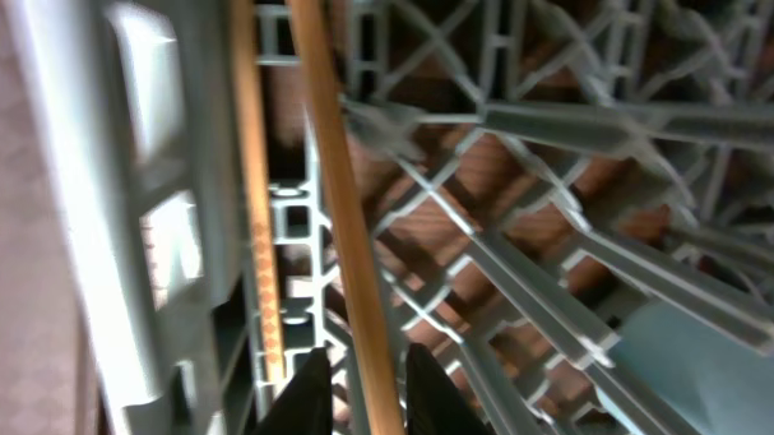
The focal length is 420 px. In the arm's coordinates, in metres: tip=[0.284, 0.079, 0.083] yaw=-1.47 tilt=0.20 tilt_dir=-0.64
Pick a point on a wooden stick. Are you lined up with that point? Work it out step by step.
Wooden stick: pixel (241, 27)
Where the gripper would land: (343, 255)
Error right in the image ~ -0.032 m
Error up in the image ~ 0.085 m
Image right, in the arm's axes = (cos(yaw), sin(yaw)) = (cos(-1.47), sin(-1.47)) = (0.101, -0.995)
Image up, in the arm's axes = (-sin(yaw), cos(yaw)) = (0.995, 0.101)
Move = error right * image right + error up * image up = -0.032 * (0.101, -0.995) + 0.085 * (0.995, 0.101) = (0.081, 0.040) m
Goal = tip + move = (0.284, 0.079) + (0.081, 0.040) = (0.365, 0.119) m
Distance to move = sqrt(0.081**2 + 0.040**2) = 0.090 m
Lined up (within 0.02 m)? 0.090 >= 0.02, so no
